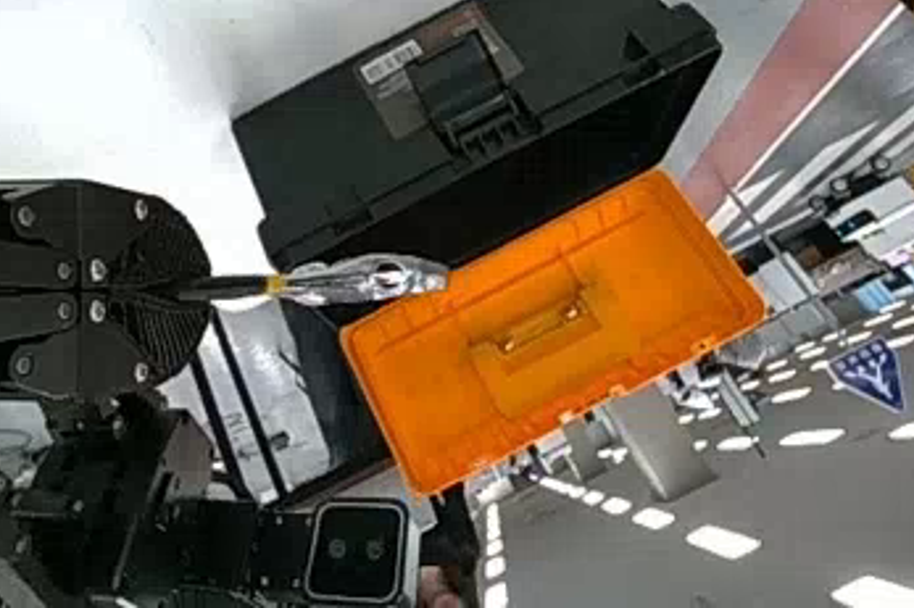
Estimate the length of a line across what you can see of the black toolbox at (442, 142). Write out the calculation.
True size ≈ 33.9 cm
Edges: (262, 235), (695, 13)
Apparent size = √((695 - 262)² + (235 - 13)²) = 487 px
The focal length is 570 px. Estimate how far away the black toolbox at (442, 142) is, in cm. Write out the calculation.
Depth = focal length × true size / apparent size = 570 × 33.9 / 487 = 39.7 cm
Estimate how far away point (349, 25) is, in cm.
42.4
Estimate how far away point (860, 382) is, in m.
4.13
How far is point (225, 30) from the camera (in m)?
0.38
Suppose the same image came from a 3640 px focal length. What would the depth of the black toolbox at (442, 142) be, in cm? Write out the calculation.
Depth = focal length × true size / apparent size = 3640 × 33.9 / 487 = 253.4 cm
